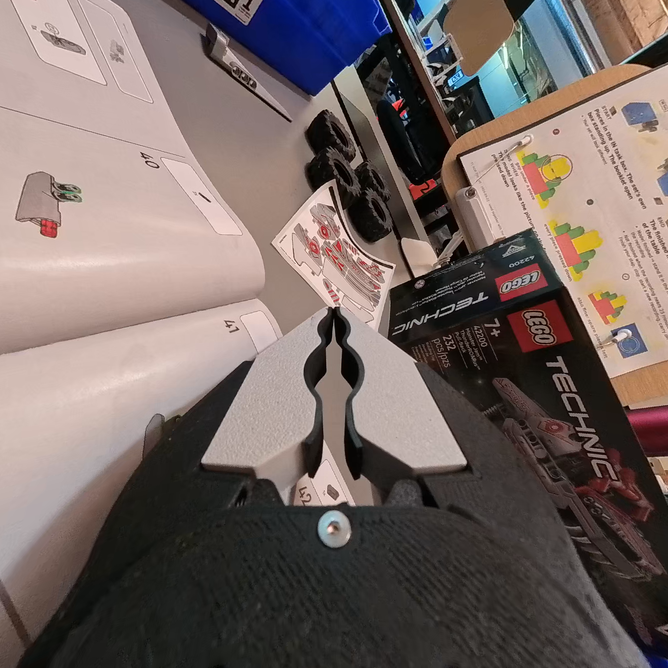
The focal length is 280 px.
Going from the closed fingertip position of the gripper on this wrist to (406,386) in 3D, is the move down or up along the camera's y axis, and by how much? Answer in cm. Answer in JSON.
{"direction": "down", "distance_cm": 3.0}

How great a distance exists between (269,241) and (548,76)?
732.3cm

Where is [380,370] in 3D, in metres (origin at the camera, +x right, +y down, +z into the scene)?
(0.015, 0.012, 0.091)

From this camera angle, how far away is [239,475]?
0.063 metres

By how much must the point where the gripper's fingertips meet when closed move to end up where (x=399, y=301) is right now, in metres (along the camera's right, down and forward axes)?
(0.071, -0.021, 0.149)

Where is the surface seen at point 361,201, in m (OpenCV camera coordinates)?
(0.029, -0.141, 0.299)

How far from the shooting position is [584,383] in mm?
187

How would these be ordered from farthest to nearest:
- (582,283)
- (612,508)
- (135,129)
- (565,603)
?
(582,283) → (612,508) → (135,129) → (565,603)

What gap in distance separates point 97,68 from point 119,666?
22.4cm

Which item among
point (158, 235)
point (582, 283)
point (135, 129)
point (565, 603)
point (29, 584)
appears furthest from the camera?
point (582, 283)

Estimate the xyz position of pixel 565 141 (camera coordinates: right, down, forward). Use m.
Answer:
(0.252, -0.210, 0.305)

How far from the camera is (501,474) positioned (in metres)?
0.062

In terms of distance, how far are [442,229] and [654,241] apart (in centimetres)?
211.5

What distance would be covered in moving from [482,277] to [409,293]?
0.074 meters

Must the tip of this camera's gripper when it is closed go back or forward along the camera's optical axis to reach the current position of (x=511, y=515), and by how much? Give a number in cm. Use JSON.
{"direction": "back", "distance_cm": 9.7}

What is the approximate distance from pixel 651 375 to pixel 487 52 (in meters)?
1.800

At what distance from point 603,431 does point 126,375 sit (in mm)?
273

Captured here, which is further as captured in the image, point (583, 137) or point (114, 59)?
point (583, 137)

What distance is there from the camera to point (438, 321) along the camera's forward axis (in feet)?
0.796

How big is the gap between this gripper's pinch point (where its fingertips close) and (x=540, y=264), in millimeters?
169

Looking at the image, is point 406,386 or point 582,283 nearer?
point 406,386

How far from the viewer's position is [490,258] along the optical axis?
0.250 metres

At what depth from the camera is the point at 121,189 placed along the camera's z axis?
0.385 ft

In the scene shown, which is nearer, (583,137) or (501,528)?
(501,528)

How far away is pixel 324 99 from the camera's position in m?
0.371

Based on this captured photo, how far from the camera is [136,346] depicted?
0.109 metres

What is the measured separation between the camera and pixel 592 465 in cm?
19.2
